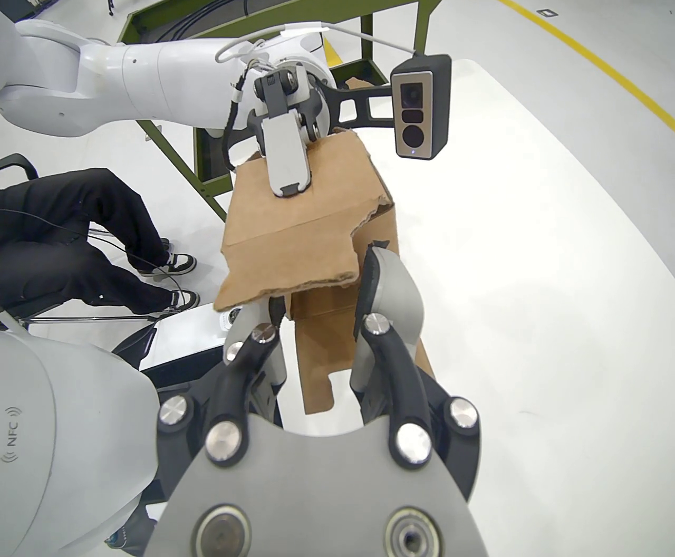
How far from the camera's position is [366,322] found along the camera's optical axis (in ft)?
0.282

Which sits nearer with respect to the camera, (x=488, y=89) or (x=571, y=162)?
(x=571, y=162)

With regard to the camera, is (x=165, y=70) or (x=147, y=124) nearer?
(x=165, y=70)

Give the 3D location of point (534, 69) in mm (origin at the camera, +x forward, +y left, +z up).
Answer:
(1355, -1260, 1173)

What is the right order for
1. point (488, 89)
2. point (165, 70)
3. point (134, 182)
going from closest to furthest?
point (165, 70) → point (488, 89) → point (134, 182)

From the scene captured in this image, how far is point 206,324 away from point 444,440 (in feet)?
2.340

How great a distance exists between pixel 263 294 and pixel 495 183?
471 millimetres

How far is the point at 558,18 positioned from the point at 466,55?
2.924 feet

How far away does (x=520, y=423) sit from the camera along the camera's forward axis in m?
0.288

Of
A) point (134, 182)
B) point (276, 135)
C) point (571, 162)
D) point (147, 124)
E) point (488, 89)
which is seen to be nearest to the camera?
point (276, 135)

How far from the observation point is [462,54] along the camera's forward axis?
150.4 cm

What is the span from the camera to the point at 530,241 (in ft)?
1.201

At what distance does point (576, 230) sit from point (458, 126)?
27.7 centimetres

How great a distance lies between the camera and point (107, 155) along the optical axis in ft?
5.440

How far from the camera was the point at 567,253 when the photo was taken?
34.8cm

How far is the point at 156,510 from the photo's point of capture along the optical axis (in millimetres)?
525

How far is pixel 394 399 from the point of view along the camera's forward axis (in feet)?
0.212

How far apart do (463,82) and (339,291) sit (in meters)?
0.608

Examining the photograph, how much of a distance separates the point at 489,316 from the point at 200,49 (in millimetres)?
467

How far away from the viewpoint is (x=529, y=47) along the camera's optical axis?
1438 mm

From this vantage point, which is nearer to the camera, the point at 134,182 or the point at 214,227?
the point at 214,227

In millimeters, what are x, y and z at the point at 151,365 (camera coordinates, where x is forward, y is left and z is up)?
(658, 460, -263)

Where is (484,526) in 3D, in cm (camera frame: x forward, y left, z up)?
(25.7, -18.6, -30.0)
